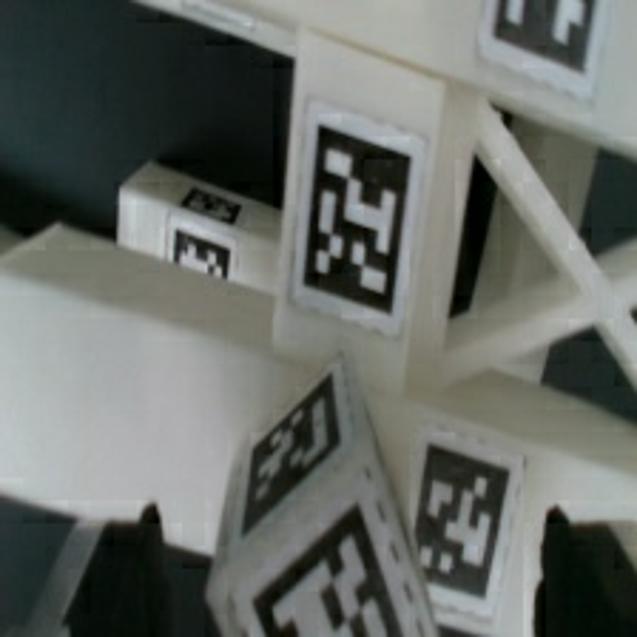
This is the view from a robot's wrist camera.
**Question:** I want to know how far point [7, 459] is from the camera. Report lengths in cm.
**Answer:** approx. 10.0 cm

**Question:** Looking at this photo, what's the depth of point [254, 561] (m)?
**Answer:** approx. 0.073 m

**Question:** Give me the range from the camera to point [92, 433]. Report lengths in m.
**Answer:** approx. 0.099 m

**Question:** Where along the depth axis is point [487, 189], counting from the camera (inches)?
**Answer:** approx. 7.6 in

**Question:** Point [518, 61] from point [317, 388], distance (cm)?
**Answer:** approx. 5.6 cm

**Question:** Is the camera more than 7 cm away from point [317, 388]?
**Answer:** yep

